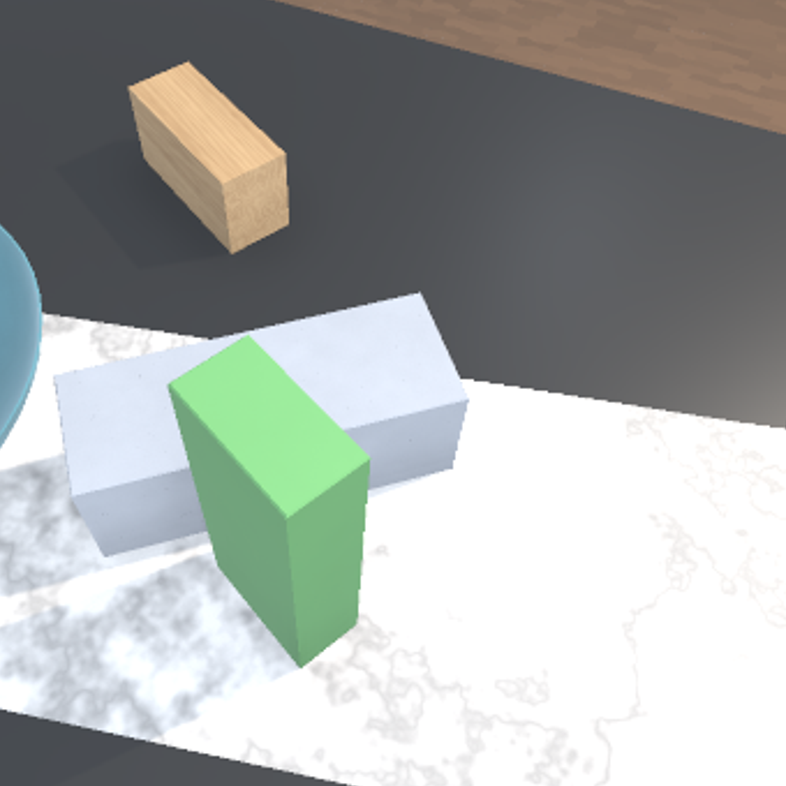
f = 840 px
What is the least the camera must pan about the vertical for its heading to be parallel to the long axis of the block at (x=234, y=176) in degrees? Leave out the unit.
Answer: 44
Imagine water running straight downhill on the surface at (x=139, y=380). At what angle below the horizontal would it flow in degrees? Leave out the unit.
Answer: 0
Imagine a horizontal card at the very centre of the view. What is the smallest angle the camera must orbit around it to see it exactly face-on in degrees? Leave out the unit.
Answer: 36
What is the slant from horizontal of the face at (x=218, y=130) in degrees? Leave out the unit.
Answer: 0
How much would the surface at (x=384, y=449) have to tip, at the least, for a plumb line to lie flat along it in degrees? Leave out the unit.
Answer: 0
